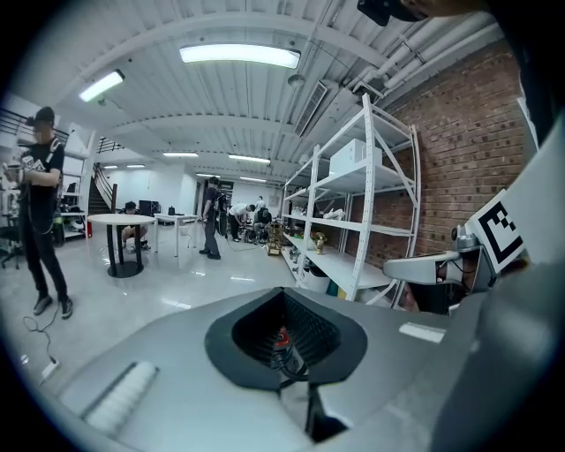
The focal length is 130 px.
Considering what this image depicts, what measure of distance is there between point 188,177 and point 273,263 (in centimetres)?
508.3

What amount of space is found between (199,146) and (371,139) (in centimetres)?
462.2

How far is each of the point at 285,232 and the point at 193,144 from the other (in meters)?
3.816

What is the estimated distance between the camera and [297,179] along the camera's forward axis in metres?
2.888

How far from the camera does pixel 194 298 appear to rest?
117.4 cm

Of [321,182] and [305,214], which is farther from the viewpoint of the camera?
[305,214]

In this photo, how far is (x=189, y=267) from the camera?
6.003 ft

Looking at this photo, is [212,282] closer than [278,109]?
Yes

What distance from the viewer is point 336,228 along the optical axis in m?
2.020

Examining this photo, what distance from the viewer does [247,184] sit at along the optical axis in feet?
16.900

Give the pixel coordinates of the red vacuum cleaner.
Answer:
(281, 336)

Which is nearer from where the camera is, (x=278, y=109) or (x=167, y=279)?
(x=167, y=279)

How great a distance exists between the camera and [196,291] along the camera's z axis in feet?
4.274

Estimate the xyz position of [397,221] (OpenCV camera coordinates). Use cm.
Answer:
(111.7, -2.9, 105.4)

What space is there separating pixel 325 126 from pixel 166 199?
583.0cm

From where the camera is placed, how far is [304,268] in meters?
1.596

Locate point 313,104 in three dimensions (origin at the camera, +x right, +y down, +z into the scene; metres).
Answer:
(0.447, -1.685, 1.480)

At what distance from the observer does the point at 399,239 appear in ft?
3.346
